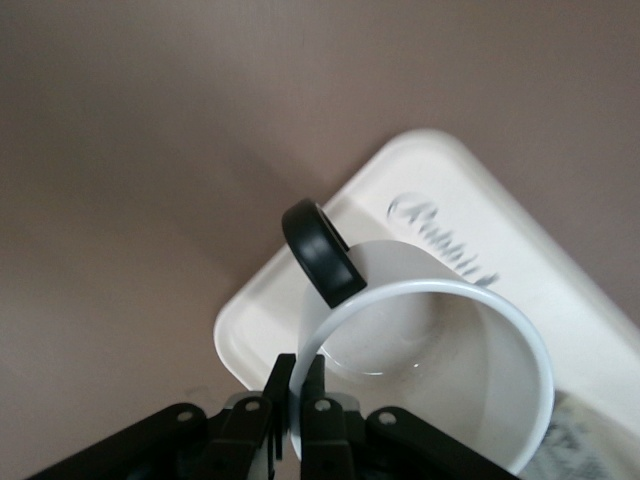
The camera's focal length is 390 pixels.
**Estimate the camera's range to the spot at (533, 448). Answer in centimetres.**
The depth is 13.8 centimetres.

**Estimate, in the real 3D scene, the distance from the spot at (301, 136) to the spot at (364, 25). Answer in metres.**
Just about 0.079 metres.

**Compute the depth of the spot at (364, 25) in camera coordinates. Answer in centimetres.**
24.3 centimetres.

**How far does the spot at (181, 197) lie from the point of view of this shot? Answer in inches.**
Looks like 10.9 inches.

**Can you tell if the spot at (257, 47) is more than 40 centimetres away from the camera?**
no

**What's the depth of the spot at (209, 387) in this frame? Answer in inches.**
Maybe 11.7 inches.

